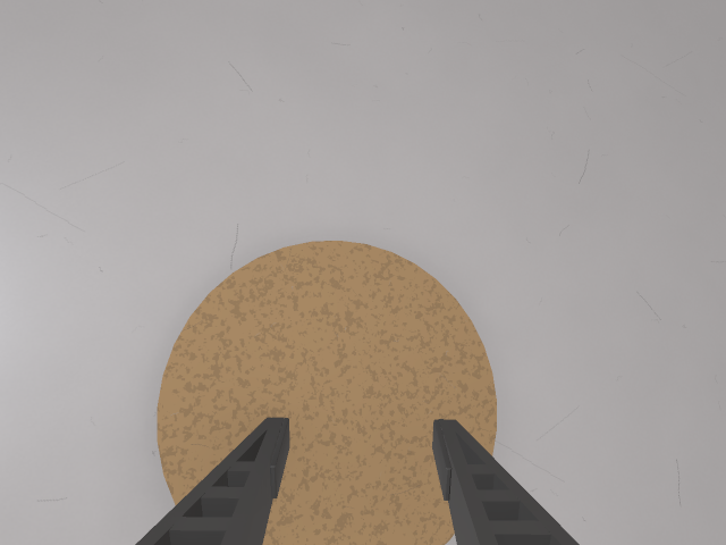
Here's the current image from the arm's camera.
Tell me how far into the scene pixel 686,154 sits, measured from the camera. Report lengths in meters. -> Approx. 0.180 m
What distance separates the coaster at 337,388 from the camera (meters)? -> Approx. 0.129 m
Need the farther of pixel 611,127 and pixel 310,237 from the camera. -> Pixel 611,127
